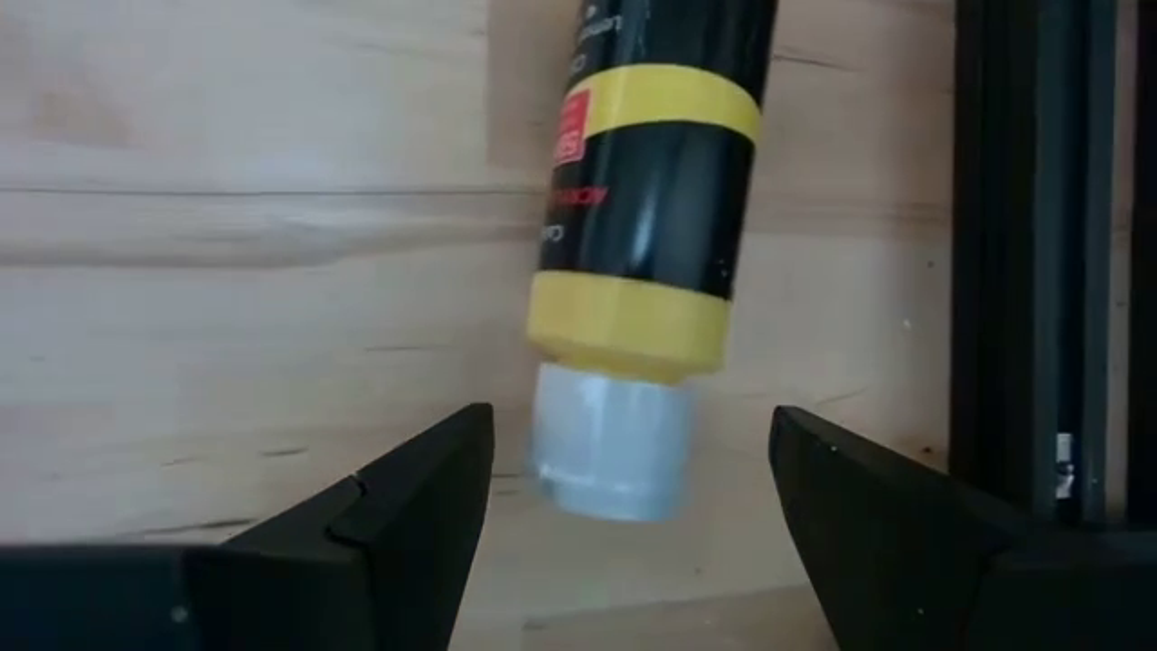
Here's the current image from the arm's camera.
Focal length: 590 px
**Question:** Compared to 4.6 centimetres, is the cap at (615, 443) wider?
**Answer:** no

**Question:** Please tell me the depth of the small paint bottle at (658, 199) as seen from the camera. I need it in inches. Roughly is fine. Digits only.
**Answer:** 3

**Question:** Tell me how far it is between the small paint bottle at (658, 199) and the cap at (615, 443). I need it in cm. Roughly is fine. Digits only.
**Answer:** 4

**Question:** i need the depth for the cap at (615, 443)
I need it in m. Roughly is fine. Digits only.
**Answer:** 0.09

